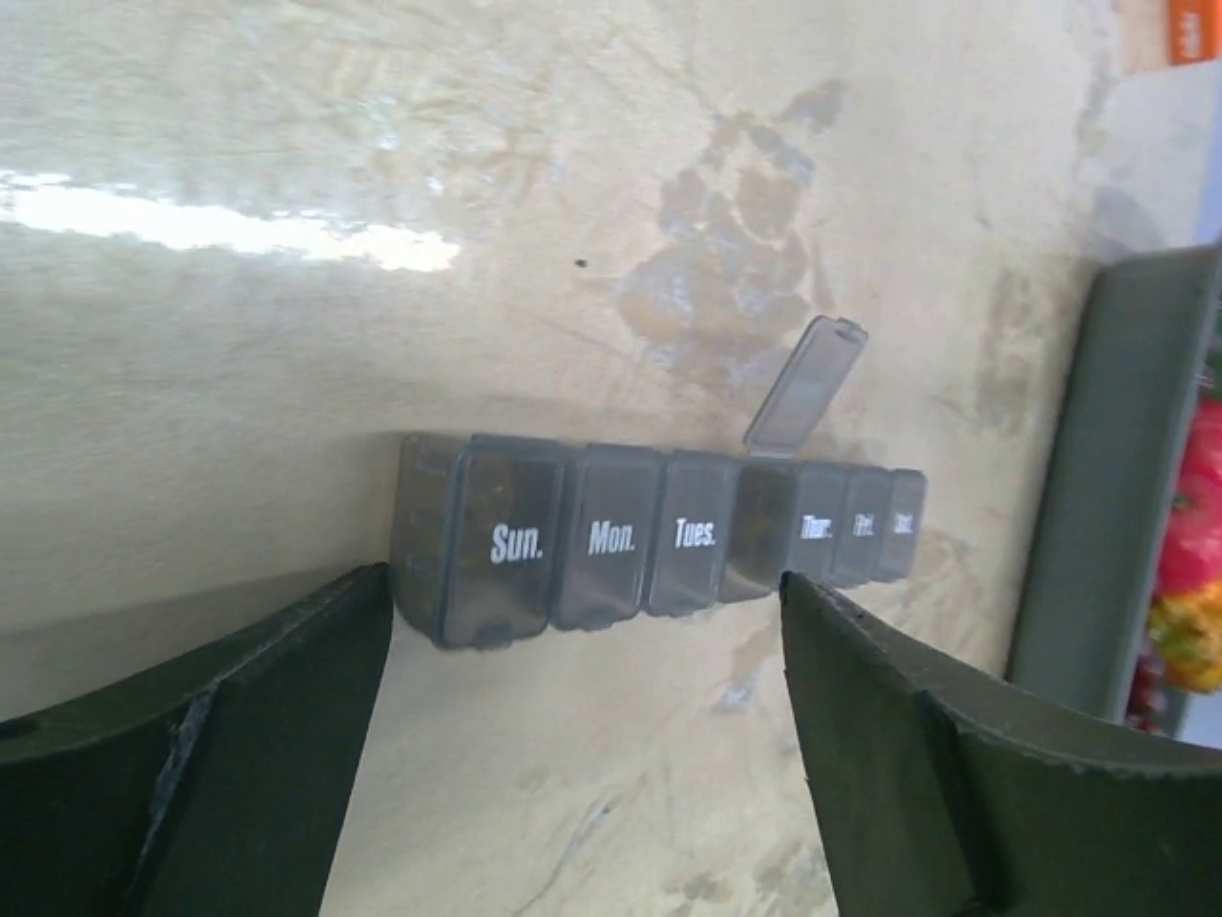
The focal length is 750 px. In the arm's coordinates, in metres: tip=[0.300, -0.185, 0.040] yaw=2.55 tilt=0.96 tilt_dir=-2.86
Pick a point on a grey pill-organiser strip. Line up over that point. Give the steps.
Grey pill-organiser strip: at (520, 535)
Spot straight below the gripper: (565, 581)
Error right in the picture ≈ -0.011 m
Error up in the picture ≈ 0.012 m
Picture right, in the arm's axes = (cos(yaw), sin(yaw)) = (cos(2.55), sin(2.55)) = (-0.830, 0.558)
Picture up, in the arm's axes = (-sin(yaw), cos(yaw)) = (-0.558, -0.830)
Move = error right × picture right + error up × picture up = -0.011 × (-0.830, 0.558) + 0.012 × (-0.558, -0.830) = (0.002, -0.016) m
New position = tip + move = (0.300, -0.185) + (0.002, -0.016) = (0.302, -0.201) m
Length of the move = √(0.002² + (-0.016)²) = 0.016 m
Lined up before moving (within 0.02 m)? 0.016 < 0.02, so yes
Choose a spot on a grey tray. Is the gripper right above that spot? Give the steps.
Grey tray: at (1148, 323)
Spot straight below the gripper: (565, 581)
Error right in the picture ≈ 0.384 m
Error up in the picture ≈ 0.059 m
Picture right, in the arm's axes = (cos(yaw), sin(yaw)) = (cos(2.55), sin(2.55)) = (-0.830, 0.558)
Picture up, in the arm's axes = (-sin(yaw), cos(yaw)) = (-0.558, -0.830)
Move = error right × picture right + error up × picture up = 0.384 × (-0.830, 0.558) + 0.059 × (-0.558, -0.830) = (-0.352, 0.165) m
New position = tip + move = (0.300, -0.185) + (-0.352, 0.165) = (-0.052, -0.020) m
Length of the move = √((-0.352)² + 0.165²) = 0.389 m
Lined up (within 0.02 m)? 0.389 ≥ 0.02, so no
